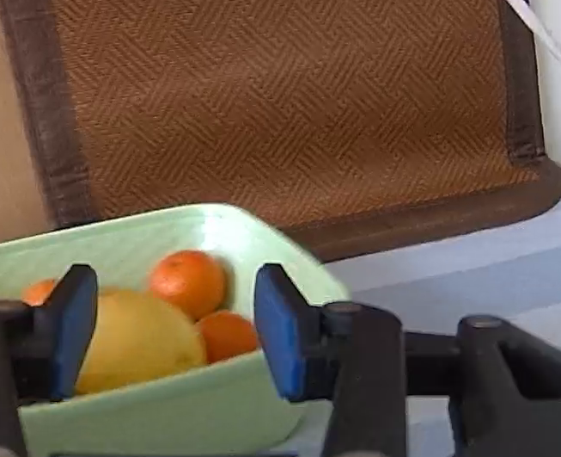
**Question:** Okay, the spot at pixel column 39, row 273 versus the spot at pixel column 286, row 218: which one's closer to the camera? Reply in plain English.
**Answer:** In the comparison between the spot at pixel column 39, row 273 and the spot at pixel column 286, row 218, the closer to the camera is the spot at pixel column 39, row 273.

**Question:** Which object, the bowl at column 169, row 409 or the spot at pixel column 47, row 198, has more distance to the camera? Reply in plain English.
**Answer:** Looking at the bowl at column 169, row 409 and the spot at pixel column 47, row 198, the one further back is the spot at pixel column 47, row 198.

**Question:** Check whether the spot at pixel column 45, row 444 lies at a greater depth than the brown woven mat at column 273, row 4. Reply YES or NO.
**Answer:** NO

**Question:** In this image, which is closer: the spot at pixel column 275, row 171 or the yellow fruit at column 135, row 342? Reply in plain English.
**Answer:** Of the two, the spot at pixel column 275, row 171 and the yellow fruit at column 135, row 342, the one nearest the camera is the yellow fruit at column 135, row 342.

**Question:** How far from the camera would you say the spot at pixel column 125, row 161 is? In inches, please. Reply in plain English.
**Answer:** The range from the camera to the spot at pixel column 125, row 161 is 17.2 inches.

